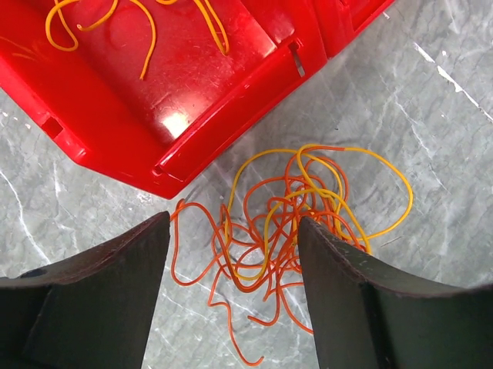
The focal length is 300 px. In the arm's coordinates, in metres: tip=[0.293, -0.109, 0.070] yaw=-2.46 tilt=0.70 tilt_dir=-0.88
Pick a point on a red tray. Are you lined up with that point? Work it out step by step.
Red tray: pixel (149, 134)
Where the gripper would land if lowered vertically: (238, 196)
Offset right in the picture ~ -0.058 m
Offset up in the picture ~ 0.042 m
Picture right, in the arm's axes = (cos(yaw), sin(yaw)) = (cos(-2.46), sin(-2.46)) = (-0.777, -0.630)
Picture up, in the arm's axes = (-sin(yaw), cos(yaw)) = (0.630, -0.777)
Move = offset right * picture right + offset up * picture up = -0.058 * (-0.777, -0.630) + 0.042 * (0.630, -0.777) = (0.072, 0.004) m
New position = tip + move = (0.293, -0.109) + (0.072, 0.004) = (0.365, -0.105) m
Distance to move = sqrt(0.072**2 + 0.004**2) = 0.072 m
Lined up (within 0.02 m)? 0.072 >= 0.02, so no
